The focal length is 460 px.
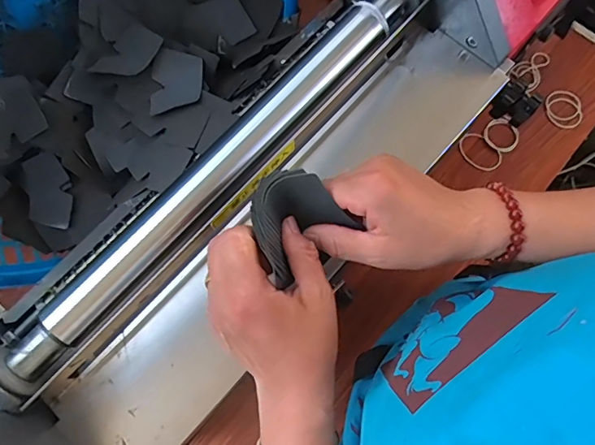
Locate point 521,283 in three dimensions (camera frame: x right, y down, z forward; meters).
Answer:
(0.138, 0.038, 0.286)

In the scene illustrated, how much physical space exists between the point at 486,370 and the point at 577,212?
0.548ft

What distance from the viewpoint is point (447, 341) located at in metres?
0.28

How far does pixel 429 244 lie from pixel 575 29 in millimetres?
578

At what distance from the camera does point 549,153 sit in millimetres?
650

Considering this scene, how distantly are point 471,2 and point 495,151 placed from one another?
26.6 cm

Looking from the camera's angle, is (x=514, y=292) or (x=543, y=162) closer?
(x=514, y=292)

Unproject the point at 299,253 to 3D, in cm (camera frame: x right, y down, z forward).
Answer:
(0.1, 2.1, 30.6)

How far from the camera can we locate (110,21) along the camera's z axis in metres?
0.51

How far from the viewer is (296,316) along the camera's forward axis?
287 mm

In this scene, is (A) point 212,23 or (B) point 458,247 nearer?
(B) point 458,247

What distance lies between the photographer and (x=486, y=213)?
1.011 ft

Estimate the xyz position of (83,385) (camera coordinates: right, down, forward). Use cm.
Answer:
(-17.5, 13.3, 37.9)

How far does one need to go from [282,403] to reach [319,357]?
0.04 metres

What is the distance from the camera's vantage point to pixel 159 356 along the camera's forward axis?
387mm

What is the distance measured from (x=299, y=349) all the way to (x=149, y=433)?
0.17m

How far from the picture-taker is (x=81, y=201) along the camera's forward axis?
1.708 feet

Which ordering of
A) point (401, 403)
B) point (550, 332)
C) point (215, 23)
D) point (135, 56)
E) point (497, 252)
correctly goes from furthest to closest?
point (215, 23), point (135, 56), point (497, 252), point (401, 403), point (550, 332)

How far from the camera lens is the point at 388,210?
29.4 centimetres

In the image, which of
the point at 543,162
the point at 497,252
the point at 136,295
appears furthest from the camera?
the point at 543,162

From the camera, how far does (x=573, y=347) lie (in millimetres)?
195

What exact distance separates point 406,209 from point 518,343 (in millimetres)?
107
